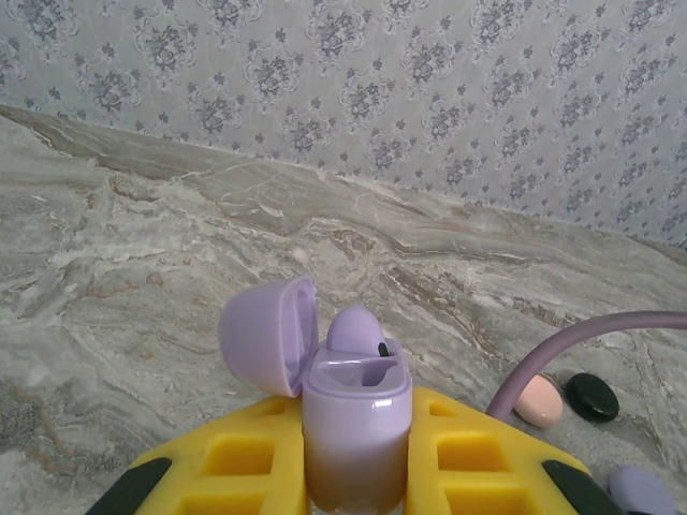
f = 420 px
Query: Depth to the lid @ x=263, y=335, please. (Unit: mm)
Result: The lid @ x=263, y=335 sits about 71 millimetres away.
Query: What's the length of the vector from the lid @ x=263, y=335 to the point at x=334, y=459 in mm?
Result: About 24 millimetres.
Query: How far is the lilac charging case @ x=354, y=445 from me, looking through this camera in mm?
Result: Its depth is about 69 millimetres.
